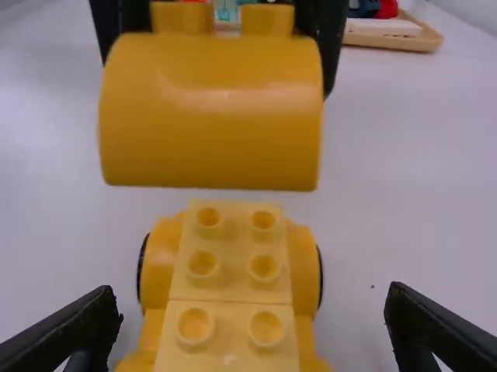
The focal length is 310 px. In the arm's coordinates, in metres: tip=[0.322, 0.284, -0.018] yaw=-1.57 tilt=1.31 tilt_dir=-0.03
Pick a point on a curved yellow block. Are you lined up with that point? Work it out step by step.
Curved yellow block: pixel (203, 110)
Spot straight below the gripper: (251, 301)
Error right in the picture ≈ -0.014 m
Error up in the picture ≈ -0.006 m (measured parallel to the ground, though from here the point appears above the landing spot)
Picture right, in the arm's axes = (cos(yaw), sin(yaw)) = (cos(-1.57), sin(-1.57)) = (0.001, -1.000)
Picture up, in the arm's axes = (-sin(yaw), cos(yaw)) = (1.000, 0.001)
Move = error right × picture right + error up × picture up = -0.014 × (0.001, -1.000) + (-0.006) × (1.000, 0.001) = (-0.006, 0.014) m
New position = tip + move = (0.322, 0.284) + (-0.006, 0.014) = (0.316, 0.298) m
Distance to move = √((-0.006)² + 0.014²) = 0.015 m
Lined up (within 0.02 m)? 0.015 < 0.02, so yes
